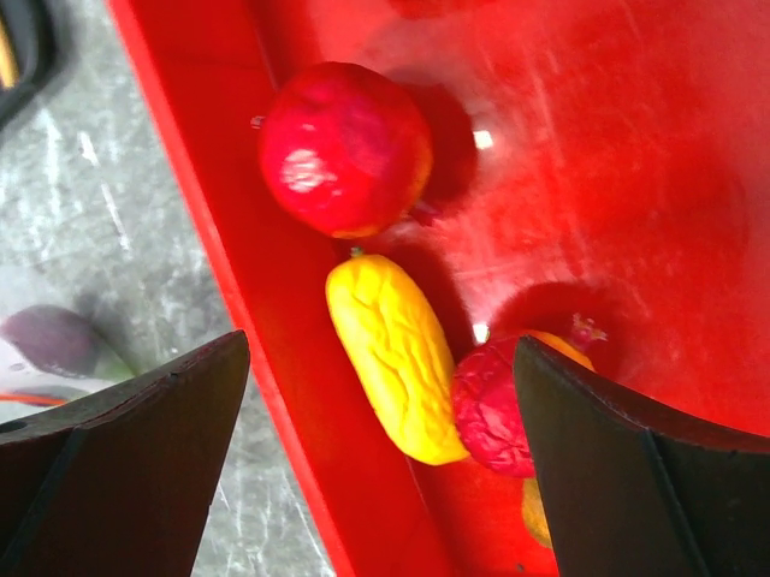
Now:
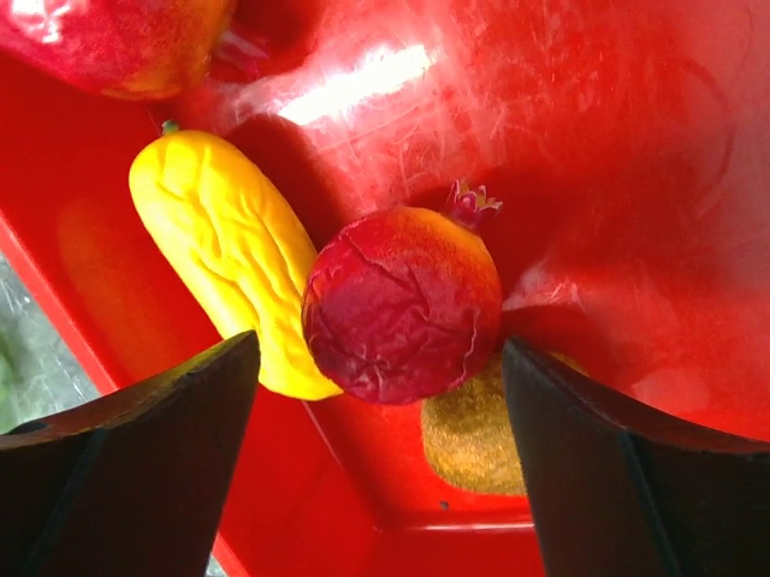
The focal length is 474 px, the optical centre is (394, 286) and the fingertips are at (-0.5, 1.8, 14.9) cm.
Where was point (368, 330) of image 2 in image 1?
[514, 422]
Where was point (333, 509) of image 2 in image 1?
[424, 560]
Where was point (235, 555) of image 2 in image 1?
out of view
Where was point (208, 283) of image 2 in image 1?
[376, 368]
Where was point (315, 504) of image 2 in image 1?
[412, 554]
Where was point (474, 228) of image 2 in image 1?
[585, 351]
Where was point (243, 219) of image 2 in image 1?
[408, 324]
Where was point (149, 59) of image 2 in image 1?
[376, 220]
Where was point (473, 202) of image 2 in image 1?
[588, 335]
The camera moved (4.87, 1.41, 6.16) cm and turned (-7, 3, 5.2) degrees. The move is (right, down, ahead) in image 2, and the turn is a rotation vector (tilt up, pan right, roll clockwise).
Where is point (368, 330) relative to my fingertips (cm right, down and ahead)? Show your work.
Match in image 1: (514, 422)
Lens distortion: small
Corrected for the turn = (514, 422) rotated by (7, -3, -5.2) degrees = (494, 350)
Shift in x = 494 − 368 = 126 px
Pixels from centre = 494 − 394 = 100 px
Depth = (focal length × move right − pixels from centre × move ahead) ÷ shift = (474 × 4.87 − 100 × 6.16) ÷ 126 = (2308.38 − 616) ÷ 126 = 1692.38 ÷ 126 = 13.4 cm
Right of the camera = (x − centre x) × depth ÷ focal length = (368 − 394) × 13.4 ÷ 474 = -0.7 cm
Down from the camera = (y − centre y) × depth ÷ focal length = (330 − 286) × 13.4 ÷ 474 = 1.2 cm
Offset = (right, down, depth) − fingertips = (-0.7, 1.2, 13.4) − (-0.5, 1.8, 14.9) = (-0.2, -0.6, -1.5) cm
Between the fingers? maybe
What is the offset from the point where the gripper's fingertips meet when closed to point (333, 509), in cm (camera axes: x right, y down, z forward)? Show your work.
Match in image 1: (424, 560)
Lens distortion: small
Corrected for the turn = (424, 560) rotated by (7, -3, -5.2) degrees = (419, 484)
Shift in x = 419 − 333 = 86 px
Pixels from centre = 419 − 394 = 25 px
Depth = (focal length × move right − pixels from centre × move ahead) ÷ shift = (474 × 4.87 − 25 × 6.16) ÷ 86 = (2308.38 − 154) ÷ 86 = 2154.38 ÷ 86 = 25.1 cm
Right of the camera = (x − centre x) × depth ÷ focal length = (333 − 394) × 25.1 ÷ 474 = -3.2 cm
Down from the camera = (y − centre y) × depth ÷ focal length = (509 − 286) × 25.1 ÷ 474 = 11.8 cm
Offset = (right, down, depth) − fingertips = (-3.2, 11.8, 25.1) − (-0.5, 1.8, 14.9) = (-2.7, 10.0, 10.2) cm
Between the fingers? no
